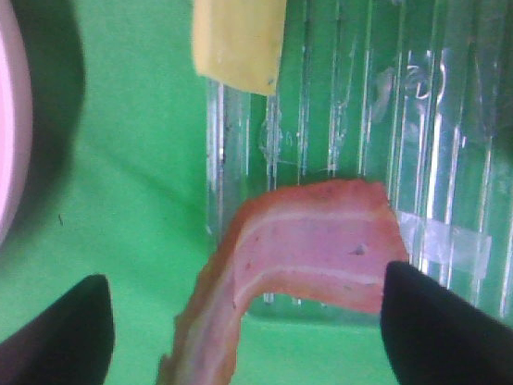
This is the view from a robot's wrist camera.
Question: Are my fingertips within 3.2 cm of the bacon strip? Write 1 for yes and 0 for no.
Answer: 0

